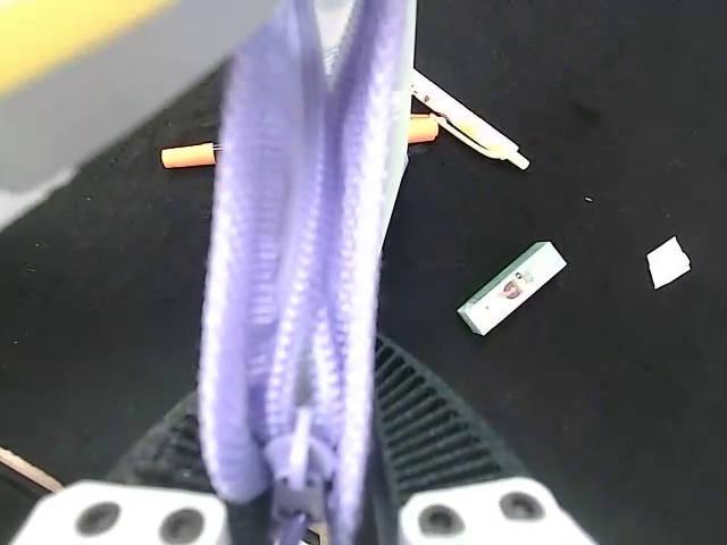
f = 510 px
What's the white paper scrap at (668, 260)'s width? Use mm.
24 mm
please estimate depth for the orange pen at (187, 156)
Use mm.
268 mm
